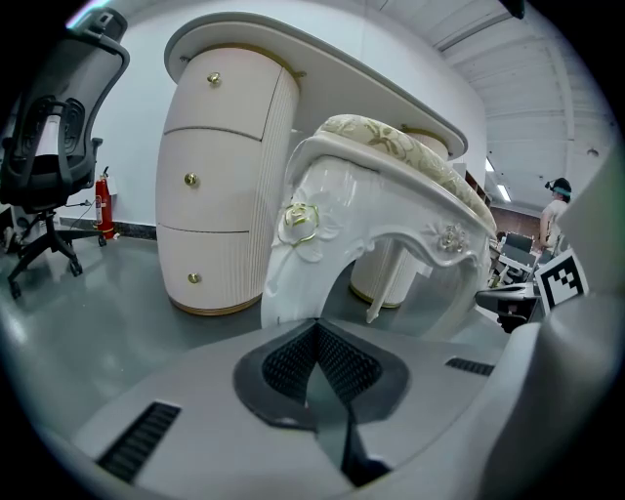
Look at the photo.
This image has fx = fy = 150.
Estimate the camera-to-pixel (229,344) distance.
~71 mm
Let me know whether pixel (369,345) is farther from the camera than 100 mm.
no
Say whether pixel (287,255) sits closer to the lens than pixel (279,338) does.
no
